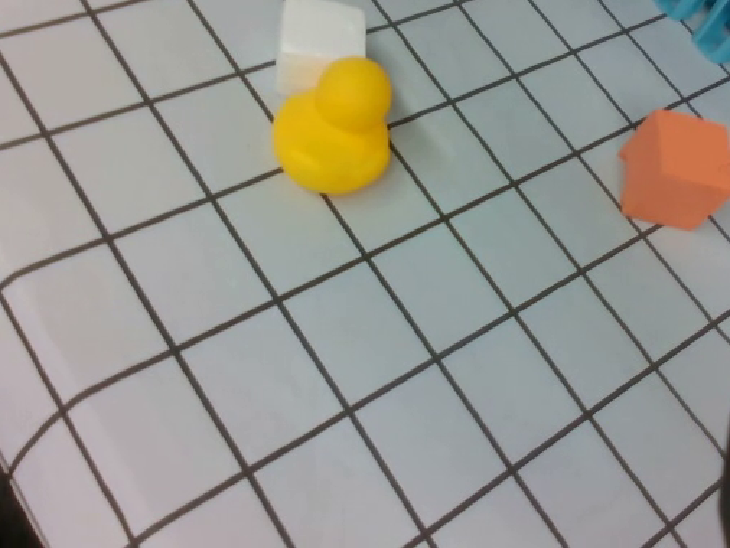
Reading across the image the way English is read, which one comes earlier, the white block near (x=323, y=32) or the orange cube near (x=675, y=157)?
A) the orange cube B) the white block
Answer:
B) the white block
Exchanging the yellow duck near (x=329, y=129) with the orange cube near (x=675, y=157), does the orange cube near (x=675, y=157) travel toward the image's right or left side?
A) left B) right
Answer:
A) left
If the robot must leave behind whichever item appears nearer the top of the photo, which of the white block near (x=323, y=32) or the yellow duck near (x=329, y=129) does it take?
A) the white block B) the yellow duck
Answer:
B) the yellow duck
If you slide a card upward over the picture from the bottom, which of the yellow duck near (x=329, y=129) or the white block near (x=323, y=32) disappears later?
A) the white block B) the yellow duck
Answer:
A) the white block
